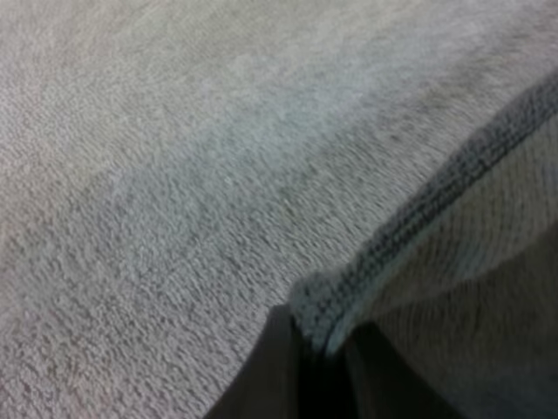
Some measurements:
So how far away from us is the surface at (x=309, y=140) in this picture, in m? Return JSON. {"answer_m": 0.230}
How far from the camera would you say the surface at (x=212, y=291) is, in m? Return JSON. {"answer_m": 0.206}
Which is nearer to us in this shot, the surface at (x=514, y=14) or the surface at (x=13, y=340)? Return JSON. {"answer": "surface at (x=13, y=340)"}
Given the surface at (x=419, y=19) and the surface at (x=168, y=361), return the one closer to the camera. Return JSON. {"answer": "surface at (x=168, y=361)"}
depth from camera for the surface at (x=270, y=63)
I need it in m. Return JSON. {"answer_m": 0.252}
